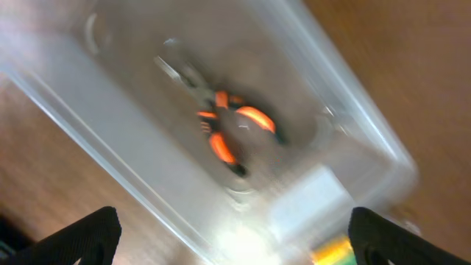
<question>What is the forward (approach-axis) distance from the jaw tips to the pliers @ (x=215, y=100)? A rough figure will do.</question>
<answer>19 cm</answer>
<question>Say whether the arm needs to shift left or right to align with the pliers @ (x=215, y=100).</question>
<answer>Left</answer>
